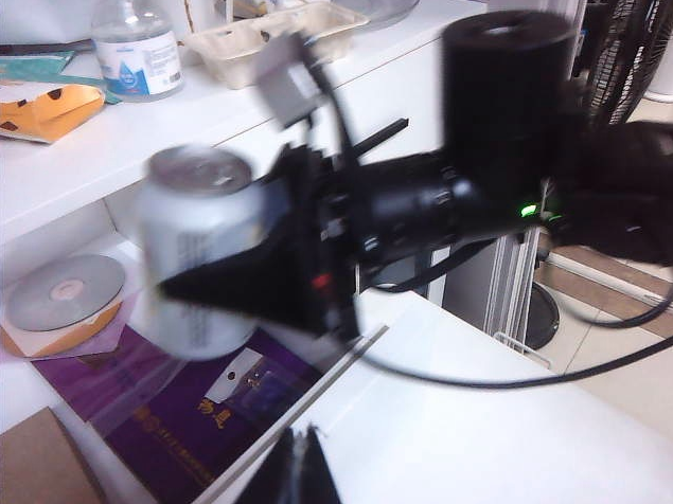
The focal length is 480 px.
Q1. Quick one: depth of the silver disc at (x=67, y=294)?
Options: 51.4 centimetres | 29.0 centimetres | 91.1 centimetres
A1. 51.4 centimetres

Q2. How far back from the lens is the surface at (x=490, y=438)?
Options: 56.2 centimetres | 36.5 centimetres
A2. 56.2 centimetres

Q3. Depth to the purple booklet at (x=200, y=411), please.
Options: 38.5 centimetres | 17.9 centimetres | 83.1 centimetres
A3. 38.5 centimetres

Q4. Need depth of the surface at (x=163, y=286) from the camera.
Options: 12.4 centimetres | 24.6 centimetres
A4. 24.6 centimetres

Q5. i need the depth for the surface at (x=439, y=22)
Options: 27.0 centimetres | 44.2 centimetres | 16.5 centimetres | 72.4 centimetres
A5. 72.4 centimetres

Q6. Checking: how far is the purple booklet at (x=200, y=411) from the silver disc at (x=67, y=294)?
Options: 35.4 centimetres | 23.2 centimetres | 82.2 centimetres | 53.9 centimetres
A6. 23.2 centimetres

